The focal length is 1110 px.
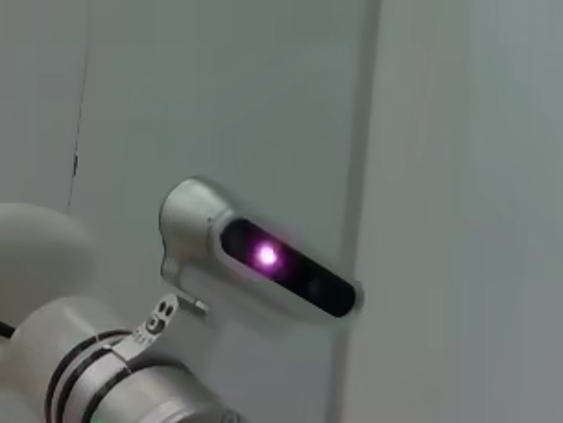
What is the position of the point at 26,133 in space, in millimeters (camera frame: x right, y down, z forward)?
(-281, -87, 1255)

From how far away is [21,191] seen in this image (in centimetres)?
126.0

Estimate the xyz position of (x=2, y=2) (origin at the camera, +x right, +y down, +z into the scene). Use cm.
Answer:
(-30.5, -23.0, 123.8)

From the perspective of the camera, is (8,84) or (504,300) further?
(8,84)

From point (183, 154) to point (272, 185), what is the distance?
0.358ft

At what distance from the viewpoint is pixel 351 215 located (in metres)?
1.306

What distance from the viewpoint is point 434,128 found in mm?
1088

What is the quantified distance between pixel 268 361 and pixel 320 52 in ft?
1.201

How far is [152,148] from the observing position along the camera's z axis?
4.199ft

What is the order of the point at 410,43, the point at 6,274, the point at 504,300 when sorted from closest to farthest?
1. the point at 6,274
2. the point at 504,300
3. the point at 410,43

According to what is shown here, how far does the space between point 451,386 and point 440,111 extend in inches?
10.36

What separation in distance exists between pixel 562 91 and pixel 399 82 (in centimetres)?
35.8

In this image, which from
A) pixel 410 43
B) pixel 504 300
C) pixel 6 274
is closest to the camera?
pixel 6 274

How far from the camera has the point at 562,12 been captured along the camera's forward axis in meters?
0.860

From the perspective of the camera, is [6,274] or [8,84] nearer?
[6,274]

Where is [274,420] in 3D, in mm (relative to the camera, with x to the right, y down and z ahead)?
(-8, 243, 1329)

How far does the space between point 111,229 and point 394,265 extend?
0.331 m

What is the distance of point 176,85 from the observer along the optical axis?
127.8cm

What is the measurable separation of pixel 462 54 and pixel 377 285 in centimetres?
30.0

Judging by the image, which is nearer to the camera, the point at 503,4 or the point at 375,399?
the point at 503,4

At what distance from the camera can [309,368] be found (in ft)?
4.358

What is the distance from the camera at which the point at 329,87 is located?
1.305 m

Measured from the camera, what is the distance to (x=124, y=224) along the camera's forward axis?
4.214 ft
